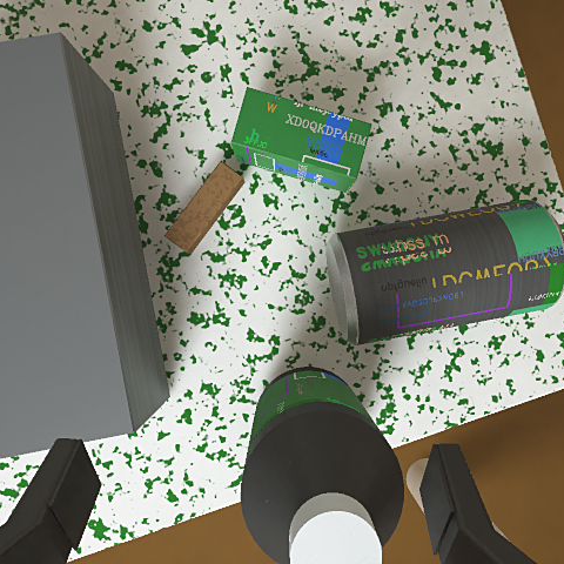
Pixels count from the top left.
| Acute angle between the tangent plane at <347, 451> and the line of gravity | 36 degrees |
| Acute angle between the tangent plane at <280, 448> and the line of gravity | 36 degrees |
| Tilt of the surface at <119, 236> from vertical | 0 degrees |
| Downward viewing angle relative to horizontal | 90 degrees |
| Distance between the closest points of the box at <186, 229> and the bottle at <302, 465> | 9.7 cm |
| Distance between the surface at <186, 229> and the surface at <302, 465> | 16.3 cm |
